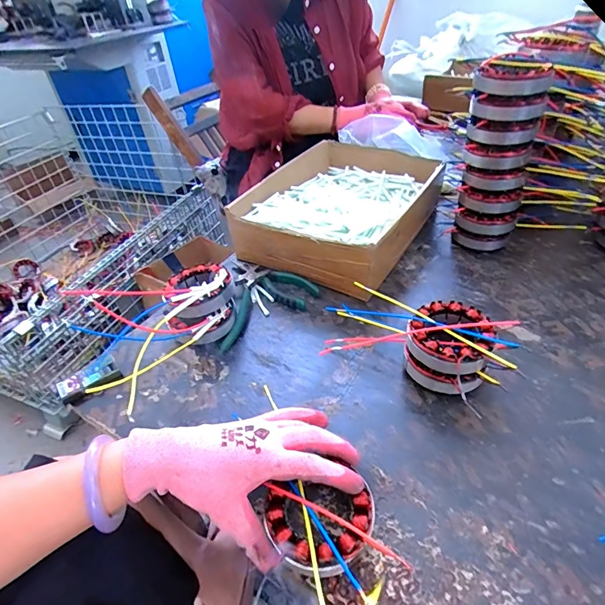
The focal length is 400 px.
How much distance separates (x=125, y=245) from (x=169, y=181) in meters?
0.359

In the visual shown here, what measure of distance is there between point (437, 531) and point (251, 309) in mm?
333

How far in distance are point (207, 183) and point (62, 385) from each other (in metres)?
0.798

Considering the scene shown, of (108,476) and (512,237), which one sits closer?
(108,476)

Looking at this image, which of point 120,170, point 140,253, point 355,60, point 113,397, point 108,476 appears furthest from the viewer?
point 120,170

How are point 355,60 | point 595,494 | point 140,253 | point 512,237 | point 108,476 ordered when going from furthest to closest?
point 140,253, point 355,60, point 512,237, point 595,494, point 108,476

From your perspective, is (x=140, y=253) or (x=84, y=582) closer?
(x=84, y=582)

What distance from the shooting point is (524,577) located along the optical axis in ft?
0.977

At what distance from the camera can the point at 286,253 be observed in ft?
1.880

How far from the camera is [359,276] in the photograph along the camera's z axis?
525 millimetres

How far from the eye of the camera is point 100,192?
1.752m

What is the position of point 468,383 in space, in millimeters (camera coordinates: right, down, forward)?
(169, 83, 405)

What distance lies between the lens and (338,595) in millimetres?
299

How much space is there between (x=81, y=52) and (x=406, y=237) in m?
1.476

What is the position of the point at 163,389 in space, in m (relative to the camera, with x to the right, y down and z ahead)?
(-0.159, 0.100, 0.456)

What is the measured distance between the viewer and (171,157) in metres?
1.351

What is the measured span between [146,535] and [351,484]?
209mm

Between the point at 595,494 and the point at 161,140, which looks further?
the point at 161,140

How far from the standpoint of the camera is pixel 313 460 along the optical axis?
0.311 meters

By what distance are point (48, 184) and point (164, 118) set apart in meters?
0.813

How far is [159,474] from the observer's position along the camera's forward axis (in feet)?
0.950

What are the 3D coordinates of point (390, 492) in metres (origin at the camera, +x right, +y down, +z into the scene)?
(0.078, 0.168, 0.353)

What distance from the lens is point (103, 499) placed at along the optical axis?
0.292 m
